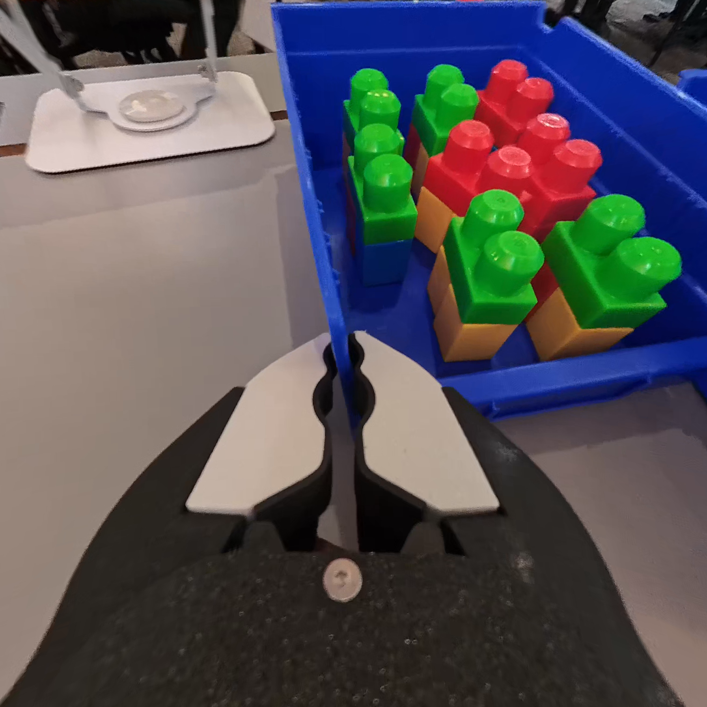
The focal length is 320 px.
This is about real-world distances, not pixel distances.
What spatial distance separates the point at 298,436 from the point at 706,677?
0.673ft

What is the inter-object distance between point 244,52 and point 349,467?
2.921 metres

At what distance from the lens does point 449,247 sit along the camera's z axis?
177 millimetres

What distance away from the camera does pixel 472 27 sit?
0.247 meters

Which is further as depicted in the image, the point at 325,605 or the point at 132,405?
the point at 132,405

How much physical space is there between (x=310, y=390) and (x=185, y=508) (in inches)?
1.66

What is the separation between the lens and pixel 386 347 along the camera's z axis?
0.114 metres

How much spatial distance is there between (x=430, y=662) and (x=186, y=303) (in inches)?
9.06

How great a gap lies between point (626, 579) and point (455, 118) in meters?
0.275

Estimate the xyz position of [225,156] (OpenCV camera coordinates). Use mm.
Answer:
(-124, -190, 309)

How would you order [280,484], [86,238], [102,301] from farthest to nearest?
[86,238]
[102,301]
[280,484]

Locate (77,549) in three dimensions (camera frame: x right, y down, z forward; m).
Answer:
(-0.128, 0.091, 0.143)

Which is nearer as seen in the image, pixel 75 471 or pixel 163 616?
pixel 163 616

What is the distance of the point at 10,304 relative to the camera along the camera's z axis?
210 millimetres

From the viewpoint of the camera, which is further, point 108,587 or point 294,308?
point 294,308

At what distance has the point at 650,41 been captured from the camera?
2623mm

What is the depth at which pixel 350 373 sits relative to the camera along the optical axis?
0.117 m

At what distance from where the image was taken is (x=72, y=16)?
1.034 metres

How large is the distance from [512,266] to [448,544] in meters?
0.119

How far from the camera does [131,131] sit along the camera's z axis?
0.315 metres

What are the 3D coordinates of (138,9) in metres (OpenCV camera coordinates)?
(-0.708, -1.128, 1.050)

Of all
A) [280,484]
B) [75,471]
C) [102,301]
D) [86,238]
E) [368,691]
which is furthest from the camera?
[86,238]

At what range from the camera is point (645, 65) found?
95.14 inches
